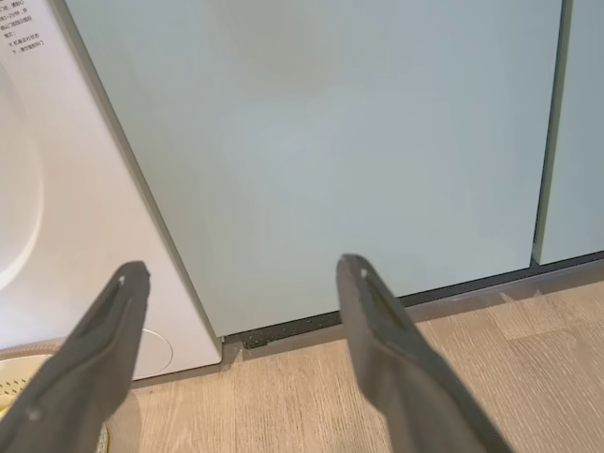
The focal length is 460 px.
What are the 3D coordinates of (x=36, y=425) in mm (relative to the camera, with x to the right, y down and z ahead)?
(-38, 29, 61)

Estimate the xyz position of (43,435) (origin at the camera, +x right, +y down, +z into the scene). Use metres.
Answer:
(-0.036, 0.030, 0.061)

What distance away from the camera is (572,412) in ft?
1.76

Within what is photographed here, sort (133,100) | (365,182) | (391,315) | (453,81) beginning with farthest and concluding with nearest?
(365,182) → (453,81) → (133,100) → (391,315)

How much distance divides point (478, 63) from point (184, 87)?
0.27 m

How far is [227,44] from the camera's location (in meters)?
0.38

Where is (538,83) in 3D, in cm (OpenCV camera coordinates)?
(22.2, -13.5, 45.2)

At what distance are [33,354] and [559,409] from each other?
24.62 inches

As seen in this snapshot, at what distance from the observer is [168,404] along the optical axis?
0.62 metres

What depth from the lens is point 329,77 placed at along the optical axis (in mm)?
411

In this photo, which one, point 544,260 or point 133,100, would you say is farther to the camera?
point 544,260

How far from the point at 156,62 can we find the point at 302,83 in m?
0.13

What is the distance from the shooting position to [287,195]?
0.48 metres

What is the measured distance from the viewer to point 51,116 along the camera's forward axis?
1.265 ft

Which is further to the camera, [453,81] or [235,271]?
[235,271]

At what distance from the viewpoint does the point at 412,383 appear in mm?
76

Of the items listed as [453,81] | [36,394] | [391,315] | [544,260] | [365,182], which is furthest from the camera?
[544,260]

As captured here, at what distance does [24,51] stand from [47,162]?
10.6 cm

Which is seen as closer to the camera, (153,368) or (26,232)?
(26,232)

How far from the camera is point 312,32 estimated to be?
385mm

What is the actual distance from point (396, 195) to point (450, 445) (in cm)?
44.6

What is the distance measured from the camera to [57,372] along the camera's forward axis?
0.225 ft

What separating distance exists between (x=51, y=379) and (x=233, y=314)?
51.5 centimetres
